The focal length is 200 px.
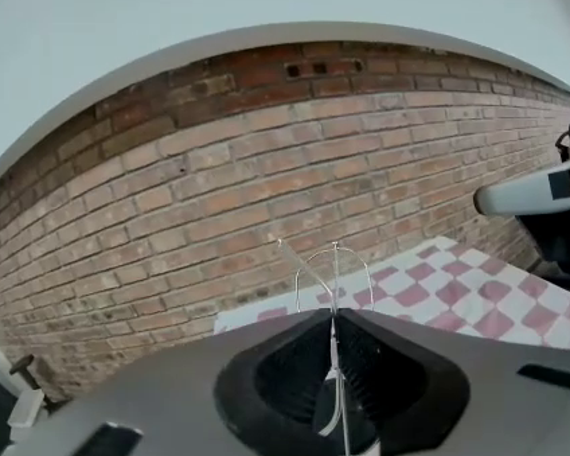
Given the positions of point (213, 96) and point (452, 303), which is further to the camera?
point (213, 96)

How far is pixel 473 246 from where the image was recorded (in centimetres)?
68.2

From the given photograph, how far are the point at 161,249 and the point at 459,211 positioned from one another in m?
1.046

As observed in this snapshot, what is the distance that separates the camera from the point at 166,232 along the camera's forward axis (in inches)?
21.65

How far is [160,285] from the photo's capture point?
0.593 m

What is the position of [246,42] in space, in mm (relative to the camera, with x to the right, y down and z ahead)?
(-109, -411, 361)

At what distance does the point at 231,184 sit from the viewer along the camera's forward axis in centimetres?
53.2

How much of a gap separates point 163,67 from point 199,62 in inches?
3.90

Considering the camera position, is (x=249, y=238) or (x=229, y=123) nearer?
(x=229, y=123)

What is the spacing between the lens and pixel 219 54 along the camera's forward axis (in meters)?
0.425

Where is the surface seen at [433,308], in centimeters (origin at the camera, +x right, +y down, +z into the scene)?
(33.5, 20.0, 38.1)

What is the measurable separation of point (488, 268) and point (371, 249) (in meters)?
0.364

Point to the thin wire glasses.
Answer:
(335, 268)

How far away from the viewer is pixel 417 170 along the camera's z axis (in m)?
0.561

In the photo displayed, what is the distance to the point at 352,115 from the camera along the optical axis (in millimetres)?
499

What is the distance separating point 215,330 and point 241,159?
483 millimetres

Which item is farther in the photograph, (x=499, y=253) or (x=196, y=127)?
(x=499, y=253)

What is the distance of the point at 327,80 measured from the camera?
465 mm
